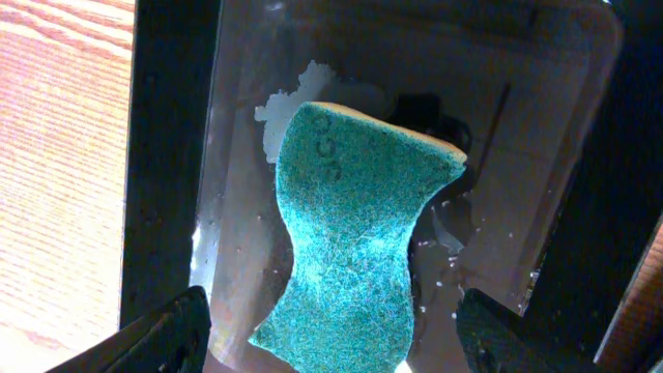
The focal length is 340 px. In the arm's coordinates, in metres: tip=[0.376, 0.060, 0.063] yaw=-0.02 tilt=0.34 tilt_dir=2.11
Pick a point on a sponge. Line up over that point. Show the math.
Sponge: pixel (352, 238)
Where the gripper would land: (349, 255)
Gap right in the image ≈ 0.001 m
Gap up in the image ≈ 0.007 m
Image right, in the arm's axes = (cos(yaw), sin(yaw)) = (cos(-0.02), sin(-0.02)) = (1.000, -0.020)
Image up, in the arm's axes = (-sin(yaw), cos(yaw)) = (0.020, 1.000)
Move = gap right × image right + gap up × image up = 0.001 × (1.000, -0.020) + 0.007 × (0.020, 1.000) = (0.001, 0.007) m
New position = tip + move = (0.376, 0.060) + (0.001, 0.007) = (0.377, 0.067) m
Length of the move = √(0.001² + 0.007²) = 0.007 m
Lined up to begin with (within 0.02 m)? 0.007 < 0.02, so yes
